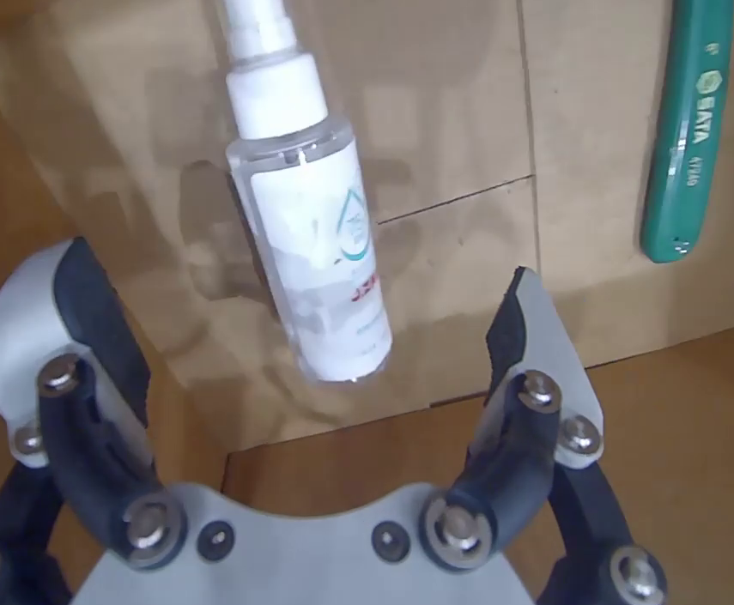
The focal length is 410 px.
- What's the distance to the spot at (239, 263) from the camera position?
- 16.7cm
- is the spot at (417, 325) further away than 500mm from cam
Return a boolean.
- False
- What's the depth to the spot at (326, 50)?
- 12.4cm
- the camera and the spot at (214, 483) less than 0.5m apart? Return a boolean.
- True
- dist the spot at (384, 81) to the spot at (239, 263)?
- 9.0cm
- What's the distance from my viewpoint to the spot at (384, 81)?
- 13.2cm
